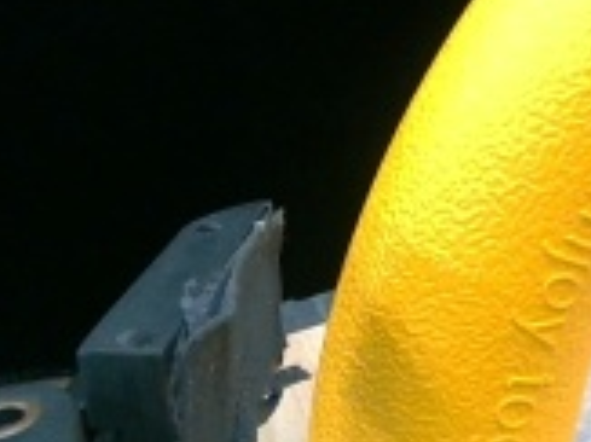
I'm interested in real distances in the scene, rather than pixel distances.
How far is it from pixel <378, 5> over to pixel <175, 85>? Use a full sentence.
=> A straight line from pixel <378, 5> to pixel <175, 85> would be 285 mm long.
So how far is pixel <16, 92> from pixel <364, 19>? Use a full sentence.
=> Pixel <364, 19> lies at a distance from pixel <16, 92> of about 437 mm.
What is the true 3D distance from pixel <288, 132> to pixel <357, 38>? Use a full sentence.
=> The straight-line distance between pixel <288, 132> and pixel <357, 38> is 161 mm.
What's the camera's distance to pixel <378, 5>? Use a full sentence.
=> Pixel <378, 5> appears at a camera distance of 1056 mm.
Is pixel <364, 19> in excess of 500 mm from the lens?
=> Yes.
